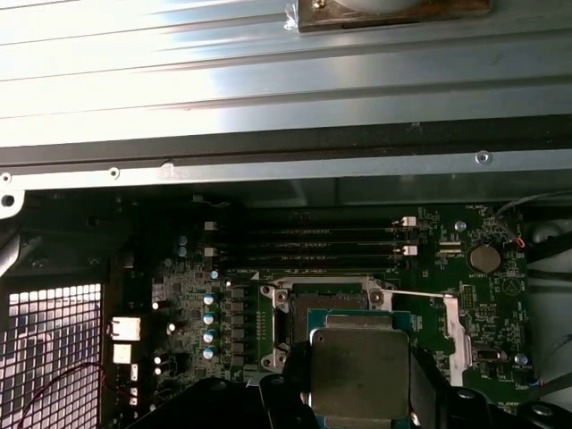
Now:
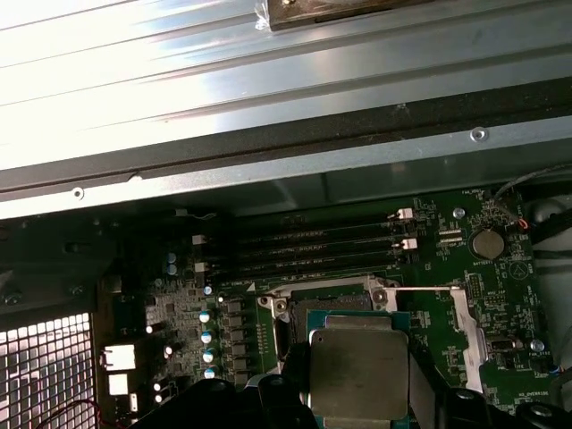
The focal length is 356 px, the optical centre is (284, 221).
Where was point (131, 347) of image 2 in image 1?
[137, 320]
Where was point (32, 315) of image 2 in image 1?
[52, 279]
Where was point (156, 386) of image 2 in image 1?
[157, 359]
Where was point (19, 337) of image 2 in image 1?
[39, 299]
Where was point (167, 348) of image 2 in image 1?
[170, 324]
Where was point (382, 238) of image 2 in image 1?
[384, 242]
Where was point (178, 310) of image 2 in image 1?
[184, 290]
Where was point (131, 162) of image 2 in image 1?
[166, 149]
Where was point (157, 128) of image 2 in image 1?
[180, 115]
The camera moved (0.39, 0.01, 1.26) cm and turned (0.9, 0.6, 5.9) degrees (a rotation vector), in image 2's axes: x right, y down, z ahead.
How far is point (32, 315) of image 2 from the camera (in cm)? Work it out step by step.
Match in image 1: (52, 279)
Lens distortion: small
Corrected for the turn = (52, 279) rotated by (-0.9, -0.6, -5.9) degrees = (53, 309)
Parallax in x = 53 - 32 = 21 px
Pixels from centre = 53 - 284 = -231 px
Depth = (focal length * move right - pixels from centre * move ahead) / parallax = (356 * 0.39 - (-231) * 1.26) / 21 = (138.84 - (-291.06)) / 21 = 429.9 / 21 = 20.5 cm
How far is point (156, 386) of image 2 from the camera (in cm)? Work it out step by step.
Match in image 1: (157, 359)
Lens distortion: small
Corrected for the turn = (157, 359) rotated by (-0.9, -0.6, -5.9) degrees = (167, 379)
Parallax in x = 167 - 156 = 11 px
Pixels from centre = 167 - 284 = -117 px
Depth = (focal length * move right - pixels from centre * move ahead) / parallax = (356 * 0.39 - (-117) * 1.26) / 11 = (138.84 - (-147.42)) / 11 = 286.26 / 11 = 26.0 cm
